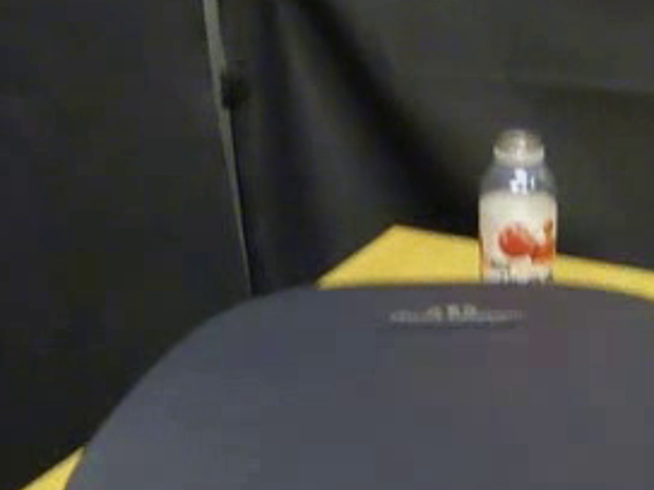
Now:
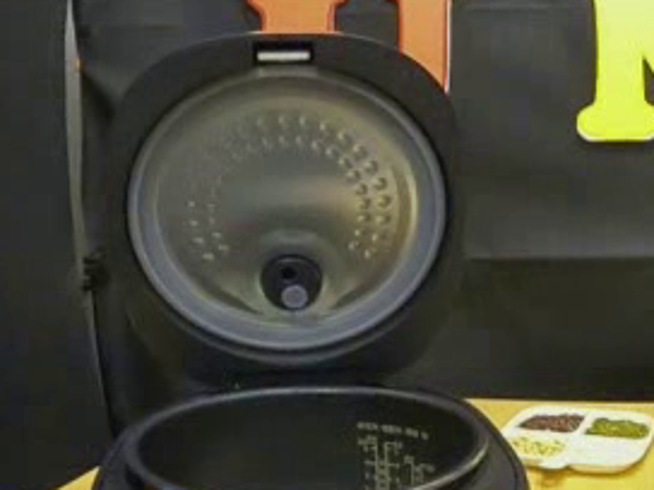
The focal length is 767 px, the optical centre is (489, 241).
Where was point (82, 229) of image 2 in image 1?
[219, 38]
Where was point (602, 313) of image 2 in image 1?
out of view
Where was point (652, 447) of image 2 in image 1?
out of view
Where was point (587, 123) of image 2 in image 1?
out of view
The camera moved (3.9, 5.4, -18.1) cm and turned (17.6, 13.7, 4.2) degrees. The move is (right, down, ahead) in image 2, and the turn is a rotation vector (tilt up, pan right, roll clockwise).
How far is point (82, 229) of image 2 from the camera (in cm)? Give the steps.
Match in image 1: (219, 38)
Lens distortion: too large to triangulate
Depth ≈ 103.4 cm
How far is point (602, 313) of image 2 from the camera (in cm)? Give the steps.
Match in image 1: out of view, so can't triangulate
Depth ≈ 95.1 cm
